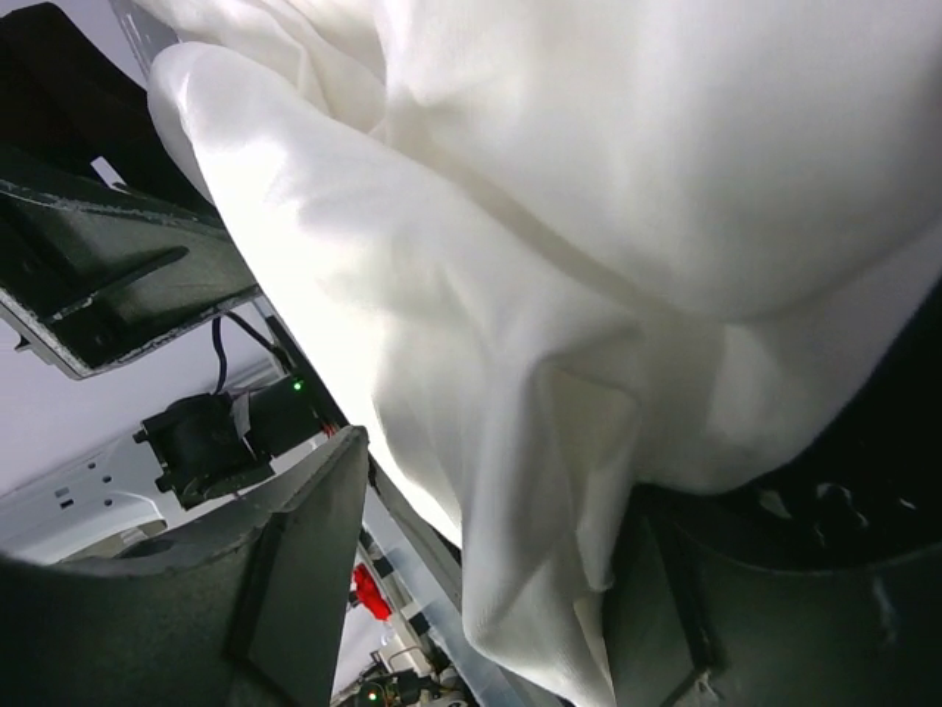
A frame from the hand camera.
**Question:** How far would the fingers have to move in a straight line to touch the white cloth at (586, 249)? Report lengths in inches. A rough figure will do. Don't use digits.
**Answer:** three inches

